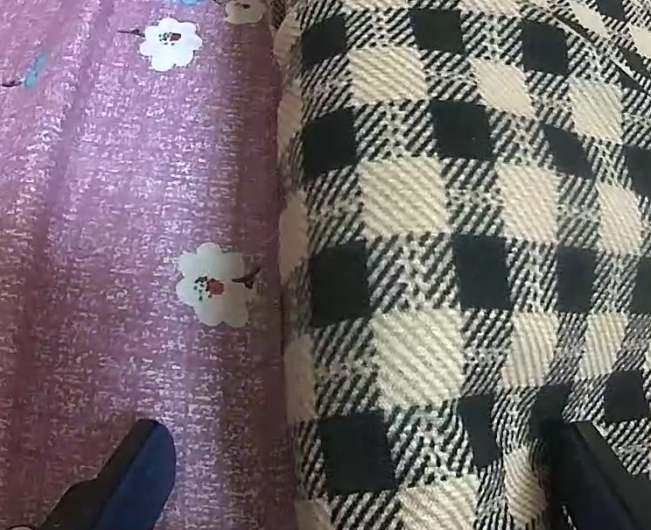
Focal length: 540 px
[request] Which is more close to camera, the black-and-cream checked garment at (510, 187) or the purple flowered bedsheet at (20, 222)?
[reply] the black-and-cream checked garment
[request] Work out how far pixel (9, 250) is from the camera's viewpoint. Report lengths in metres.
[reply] 0.130 m
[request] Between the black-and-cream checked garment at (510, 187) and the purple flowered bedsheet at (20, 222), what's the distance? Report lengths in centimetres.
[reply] 12.7 cm
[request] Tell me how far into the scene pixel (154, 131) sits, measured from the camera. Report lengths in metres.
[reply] 0.158 m
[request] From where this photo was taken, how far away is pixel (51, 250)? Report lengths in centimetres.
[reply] 13.3 cm
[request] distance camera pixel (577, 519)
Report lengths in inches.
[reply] 3.3 in
